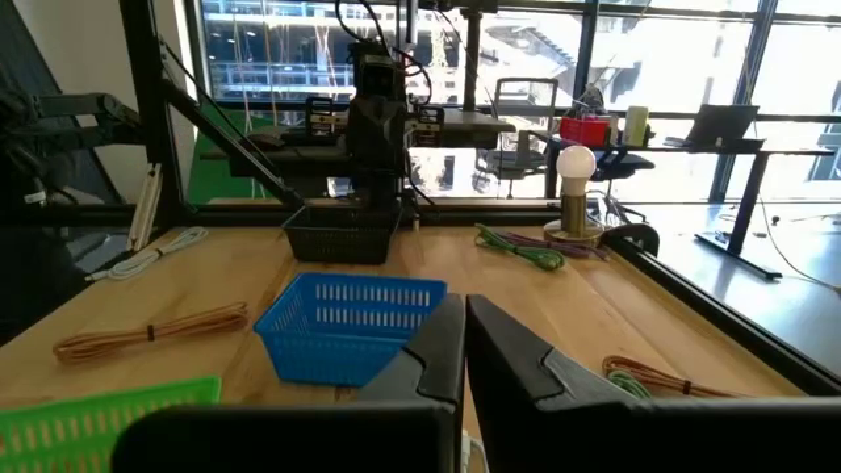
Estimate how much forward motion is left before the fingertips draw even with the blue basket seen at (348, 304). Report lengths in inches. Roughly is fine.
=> 12 in
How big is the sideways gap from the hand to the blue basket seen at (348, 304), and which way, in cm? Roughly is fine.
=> left 9 cm
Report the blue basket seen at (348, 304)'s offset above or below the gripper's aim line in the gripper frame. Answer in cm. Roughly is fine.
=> down 16 cm
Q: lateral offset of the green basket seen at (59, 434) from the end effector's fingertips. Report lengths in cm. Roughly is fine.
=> left 23 cm
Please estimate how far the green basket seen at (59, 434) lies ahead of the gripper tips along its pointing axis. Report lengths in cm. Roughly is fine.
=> 10 cm
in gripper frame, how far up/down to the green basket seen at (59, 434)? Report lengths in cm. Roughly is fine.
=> down 14 cm
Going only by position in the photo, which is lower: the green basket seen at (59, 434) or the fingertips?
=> the green basket seen at (59, 434)
